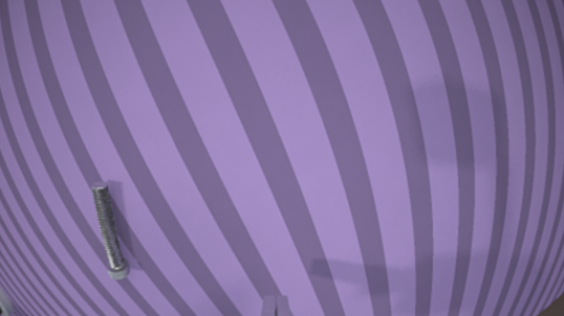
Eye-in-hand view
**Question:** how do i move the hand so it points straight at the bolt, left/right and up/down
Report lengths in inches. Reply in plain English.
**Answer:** The lateral and vertical move bringing the gripper in line with the bolt is 4 in to the left and 1 in up.

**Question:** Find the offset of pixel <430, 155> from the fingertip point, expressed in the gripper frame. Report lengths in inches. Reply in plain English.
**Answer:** Reaching pixel <430, 155> means the fingers travel 3 in to the right, 2 in up and 1 in forward.

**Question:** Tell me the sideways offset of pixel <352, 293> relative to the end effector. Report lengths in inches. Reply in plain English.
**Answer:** Measured sideways from the fingers, the position of pixel <352, 293> is 2 in to the right.

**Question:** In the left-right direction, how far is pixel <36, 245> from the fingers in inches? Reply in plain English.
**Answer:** The lateral offset of pixel <36, 245> from the gripper fingertips is 8 in to the left.

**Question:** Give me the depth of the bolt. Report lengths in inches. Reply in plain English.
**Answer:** The picture puts the bolt at a depth of 5 in.

